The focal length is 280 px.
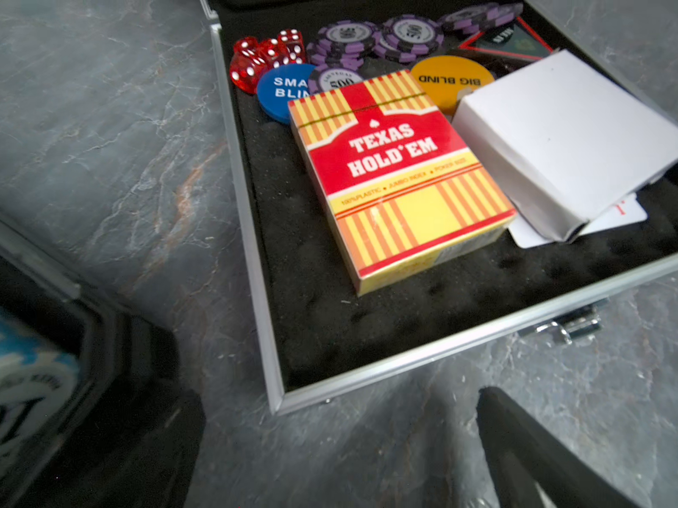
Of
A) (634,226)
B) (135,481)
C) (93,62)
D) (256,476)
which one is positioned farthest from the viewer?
(93,62)

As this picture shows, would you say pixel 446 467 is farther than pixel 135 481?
Yes

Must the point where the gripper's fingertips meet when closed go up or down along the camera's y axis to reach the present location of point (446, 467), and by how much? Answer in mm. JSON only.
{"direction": "down", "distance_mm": 24}

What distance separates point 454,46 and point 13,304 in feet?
0.854

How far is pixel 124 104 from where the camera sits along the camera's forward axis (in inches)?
7.42

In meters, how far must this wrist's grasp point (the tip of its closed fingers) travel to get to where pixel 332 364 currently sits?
0.014

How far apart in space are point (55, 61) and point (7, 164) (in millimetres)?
96

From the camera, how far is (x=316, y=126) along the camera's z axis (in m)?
0.132

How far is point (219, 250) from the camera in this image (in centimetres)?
14.2

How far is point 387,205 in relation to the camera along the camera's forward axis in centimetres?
11.3

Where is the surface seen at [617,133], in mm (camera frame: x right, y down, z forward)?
(121, -49, 123)

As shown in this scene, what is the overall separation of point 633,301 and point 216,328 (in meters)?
0.190

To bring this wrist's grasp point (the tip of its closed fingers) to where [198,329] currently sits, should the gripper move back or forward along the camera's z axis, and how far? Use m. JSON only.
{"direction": "forward", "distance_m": 0.030}

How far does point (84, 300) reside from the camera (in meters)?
0.083

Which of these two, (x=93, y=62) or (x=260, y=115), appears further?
(x=93, y=62)

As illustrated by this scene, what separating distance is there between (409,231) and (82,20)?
32.2 centimetres

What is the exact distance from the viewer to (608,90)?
0.135 meters

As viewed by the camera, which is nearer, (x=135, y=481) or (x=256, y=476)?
(x=135, y=481)

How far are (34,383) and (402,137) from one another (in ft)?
0.489

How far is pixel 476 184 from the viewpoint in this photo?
4.57 inches

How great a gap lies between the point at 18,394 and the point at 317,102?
14.4 centimetres

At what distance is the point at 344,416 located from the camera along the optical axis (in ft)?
0.367

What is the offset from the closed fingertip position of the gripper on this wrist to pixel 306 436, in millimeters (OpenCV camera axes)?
(-12, 16, 13)

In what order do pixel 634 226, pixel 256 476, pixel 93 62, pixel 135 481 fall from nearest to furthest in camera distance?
1. pixel 135 481
2. pixel 256 476
3. pixel 634 226
4. pixel 93 62

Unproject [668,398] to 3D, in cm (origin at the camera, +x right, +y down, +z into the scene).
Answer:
(13.1, 5.4, 11.5)

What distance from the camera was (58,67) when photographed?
205 millimetres

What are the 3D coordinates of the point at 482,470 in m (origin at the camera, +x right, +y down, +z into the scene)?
(0.052, 0.073, 0.104)
